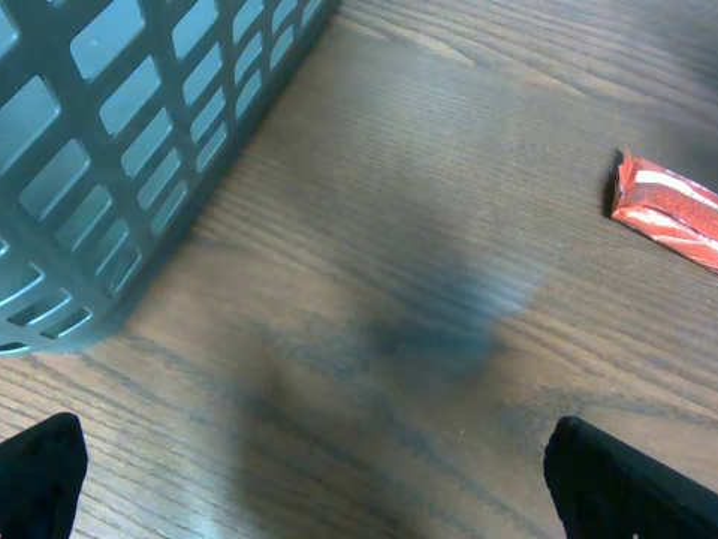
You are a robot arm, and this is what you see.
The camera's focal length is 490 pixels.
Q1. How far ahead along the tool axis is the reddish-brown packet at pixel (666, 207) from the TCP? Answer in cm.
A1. 17.1 cm.

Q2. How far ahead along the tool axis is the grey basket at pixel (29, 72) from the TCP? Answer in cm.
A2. 4.5 cm.

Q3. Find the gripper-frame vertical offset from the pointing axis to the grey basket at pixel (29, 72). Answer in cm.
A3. Up 6.5 cm.

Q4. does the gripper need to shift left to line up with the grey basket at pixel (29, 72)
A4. Yes.

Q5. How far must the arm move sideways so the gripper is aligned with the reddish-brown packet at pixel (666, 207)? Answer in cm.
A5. Right 18.6 cm.

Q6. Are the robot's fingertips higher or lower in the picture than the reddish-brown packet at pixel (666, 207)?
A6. Lower.

